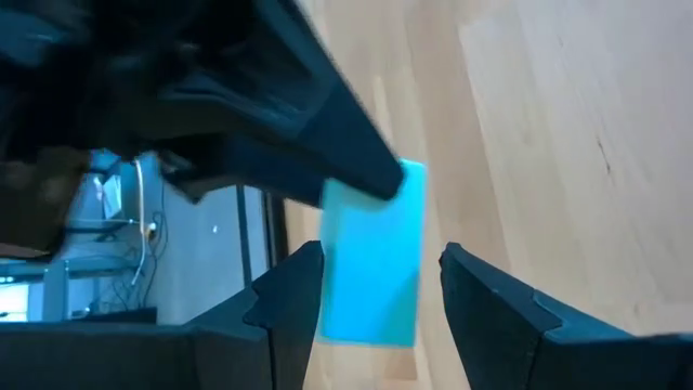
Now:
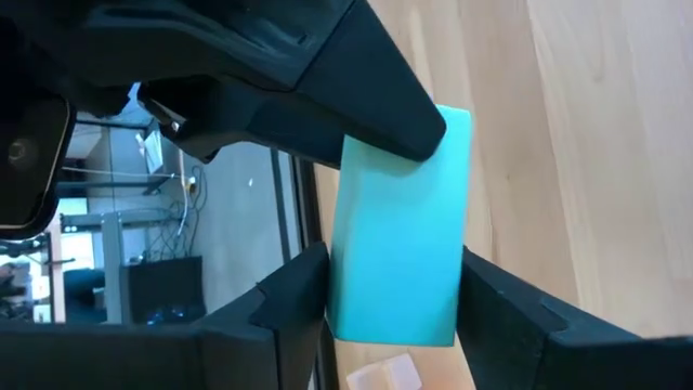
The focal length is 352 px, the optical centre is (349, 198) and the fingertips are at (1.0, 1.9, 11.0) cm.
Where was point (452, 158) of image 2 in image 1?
[412, 197]
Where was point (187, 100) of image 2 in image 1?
[195, 152]
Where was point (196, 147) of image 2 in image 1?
[194, 187]
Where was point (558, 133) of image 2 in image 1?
[498, 185]
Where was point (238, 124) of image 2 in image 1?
[237, 169]
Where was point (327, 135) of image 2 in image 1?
[309, 180]
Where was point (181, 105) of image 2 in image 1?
[189, 156]
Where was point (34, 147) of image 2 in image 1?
[60, 186]
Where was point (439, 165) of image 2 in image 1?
[402, 202]
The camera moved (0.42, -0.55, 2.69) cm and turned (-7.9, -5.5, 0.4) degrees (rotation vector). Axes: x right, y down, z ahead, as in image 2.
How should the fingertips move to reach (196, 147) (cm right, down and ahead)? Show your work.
Match in image 1: (194, 187)
Lens distortion: small
Corrected for the turn = (194, 187) rotated by (7.9, 5.5, -0.4) degrees = (231, 140)
Parallax in x = 231 - 196 = 35 px
Pixels from centre = 231 - 349 = -118 px
Depth = (focal length · move right - pixels from centre · move ahead) / parallax = (352 · 0.42 - (-118) · 2.69) / 35 = (147.84 - (-317.42)) / 35 = 465.26 / 35 = 13.3 cm
Right of the camera = (x - centre x) · depth / focal length = (196 - 349) · 13.3 / 352 = -5.8 cm
Down from the camera = (y - centre y) · depth / focal length = (147 - 198) · 13.3 / 352 = -1.9 cm
From the fingertips = (right, down, depth) - fingertips = (-5.8, -1.9, 13.3) - (1.0, 1.9, 11.0) = (-6.8, -3.8, 2.3) cm
Between the fingers? no
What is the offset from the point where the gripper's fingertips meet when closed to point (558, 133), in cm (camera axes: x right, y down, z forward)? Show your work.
Match in image 1: (498, 185)
Lens distortion: small
Corrected for the turn = (498, 185) rotated by (7.9, 5.5, -0.4) degrees = (542, 133)
Parallax in x = 542 - 558 = -16 px
Pixels from centre = 542 - 349 = 193 px
Depth = (focal length · move right - pixels from centre · move ahead) / parallax = (352 · 0.42 - 193 · 2.69) / (-16) = (147.84 - 519.17) / (-16) = -371.33 / (-16) = 23.2 cm
Right of the camera = (x - centre x) · depth / focal length = (558 - 349) · 23.2 / 352 = 13.8 cm
Down from the camera = (y - centre y) · depth / focal length = (133 - 198) · 23.2 / 352 = -4.3 cm
From the fingertips = (right, down, depth) - fingertips = (13.8, -4.3, 23.2) - (1.0, 1.9, 11.0) = (12.8, -6.2, 12.2) cm
Between the fingers? no
